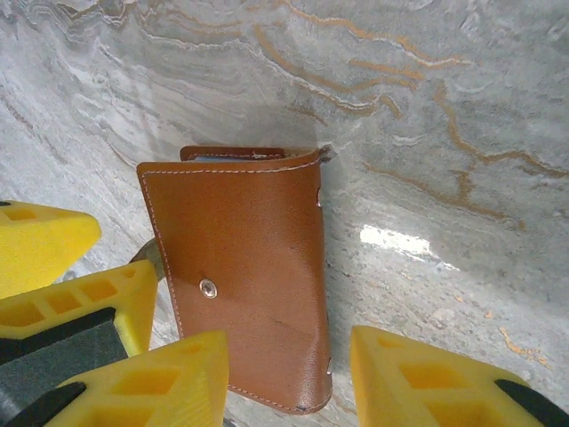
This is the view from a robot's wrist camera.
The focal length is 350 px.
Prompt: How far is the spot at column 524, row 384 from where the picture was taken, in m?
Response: 0.061 meters

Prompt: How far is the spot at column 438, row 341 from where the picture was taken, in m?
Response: 0.119 meters

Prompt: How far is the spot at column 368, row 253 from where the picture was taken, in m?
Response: 0.124 meters

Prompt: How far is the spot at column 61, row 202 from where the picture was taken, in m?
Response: 0.298 meters

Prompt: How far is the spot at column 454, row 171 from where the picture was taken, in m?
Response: 0.097 meters

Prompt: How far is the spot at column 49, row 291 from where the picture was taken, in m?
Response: 0.111 meters

